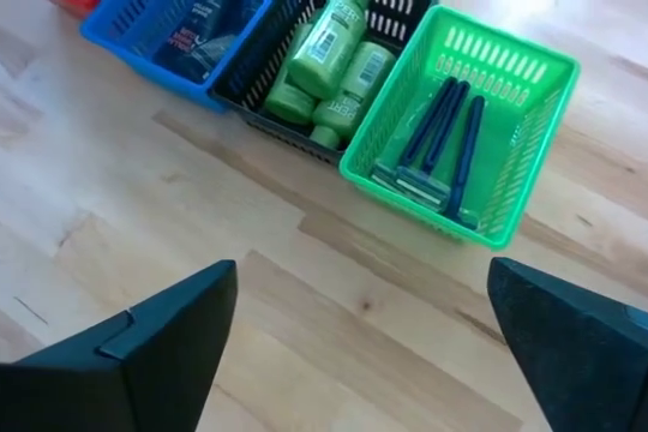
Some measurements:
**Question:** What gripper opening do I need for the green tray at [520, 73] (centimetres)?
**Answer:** 11.3 cm

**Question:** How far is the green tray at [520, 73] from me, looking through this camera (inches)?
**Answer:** 11.5 in

